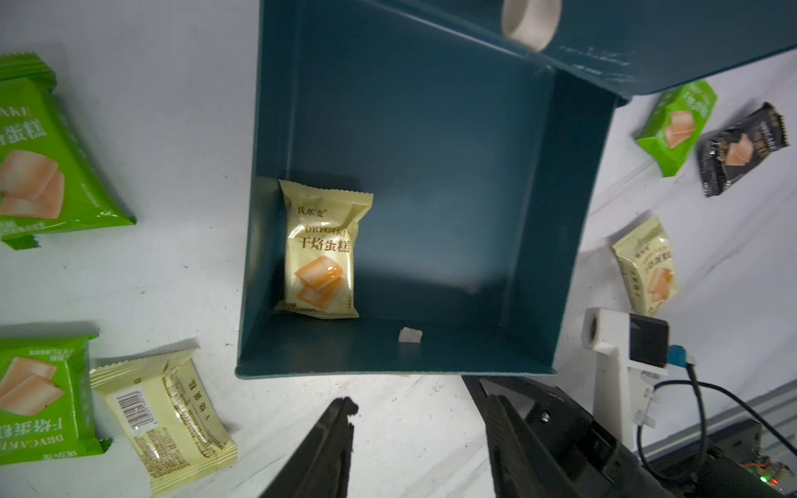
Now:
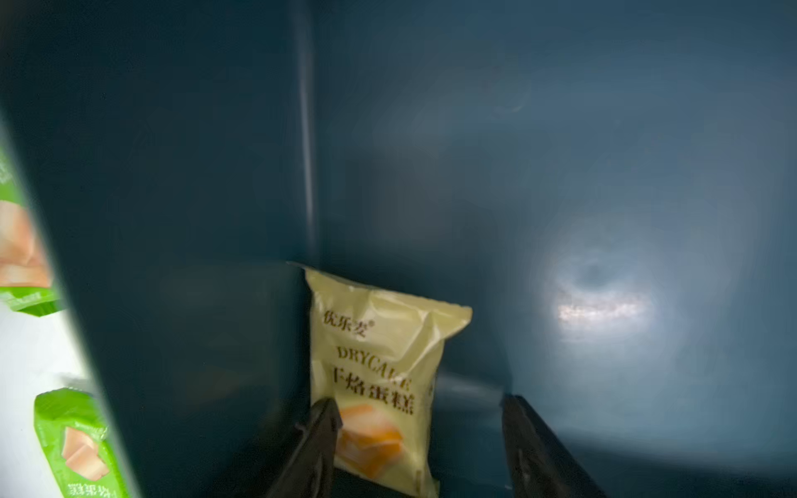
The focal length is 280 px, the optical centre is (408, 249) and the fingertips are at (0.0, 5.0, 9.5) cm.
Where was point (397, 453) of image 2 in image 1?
[339, 284]
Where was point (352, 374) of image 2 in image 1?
[315, 238]
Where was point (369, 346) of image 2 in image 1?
[324, 221]
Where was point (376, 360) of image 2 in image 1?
[328, 228]
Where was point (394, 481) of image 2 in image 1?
[336, 306]
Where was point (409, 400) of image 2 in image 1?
[347, 244]
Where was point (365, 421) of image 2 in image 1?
[320, 268]
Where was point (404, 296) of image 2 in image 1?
[341, 191]
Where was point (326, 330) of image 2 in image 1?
[299, 217]
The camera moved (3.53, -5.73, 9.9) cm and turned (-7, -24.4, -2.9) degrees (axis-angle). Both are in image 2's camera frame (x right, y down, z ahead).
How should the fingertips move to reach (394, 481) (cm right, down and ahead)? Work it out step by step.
Same point in image 1: (336, 306)
Lens distortion: small
Without the rotation = (336, 306) rotated by (7, 24.4, 2.9) degrees = (456, 269)
Parallax in y = 269 - 481 = -212 px
Pixels from centre = 269 - 249 = 20 px
Depth = (focal length · move down - pixels from centre · move ahead) / parallax = (280 · (-5.73) - 20 · 9.9) / (-212) = (-1604.4 - 198) / (-212) = -1802.4 / (-212) = 8.5 cm
Right of the camera ≈ -0.4 cm
Down from the camera ≈ 6.6 cm
From the fingertips = (right, down, depth) - fingertips = (-0.4, 6.6, 8.5) - (0.0, 5.0, 9.5) = (-0.4, 1.6, -1.0) cm
Would the fingertips close on that exact spot? yes
